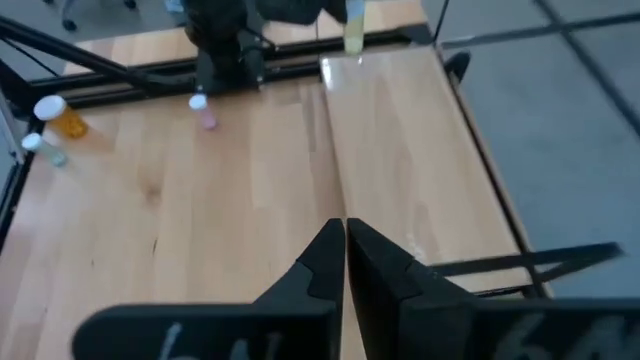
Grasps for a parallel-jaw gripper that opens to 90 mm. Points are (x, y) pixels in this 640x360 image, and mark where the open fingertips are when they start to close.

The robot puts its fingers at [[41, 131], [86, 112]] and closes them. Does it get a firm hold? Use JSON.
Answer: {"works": true}

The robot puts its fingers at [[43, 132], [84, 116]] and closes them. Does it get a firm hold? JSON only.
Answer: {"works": true}

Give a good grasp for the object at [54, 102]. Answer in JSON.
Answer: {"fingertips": [[38, 130], [88, 111]]}

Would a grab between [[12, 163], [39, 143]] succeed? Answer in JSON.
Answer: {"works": false, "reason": "slips"}

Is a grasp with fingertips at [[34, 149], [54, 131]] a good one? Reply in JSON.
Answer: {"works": false, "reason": "blocked"}

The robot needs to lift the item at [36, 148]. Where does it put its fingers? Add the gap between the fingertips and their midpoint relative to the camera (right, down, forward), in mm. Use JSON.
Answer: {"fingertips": [[28, 157], [64, 142]], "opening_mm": 57, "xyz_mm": [-442, -43, 514]}

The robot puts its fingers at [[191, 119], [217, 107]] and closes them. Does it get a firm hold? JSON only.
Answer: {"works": true}

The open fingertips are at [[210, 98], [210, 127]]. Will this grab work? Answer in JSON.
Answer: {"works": true}

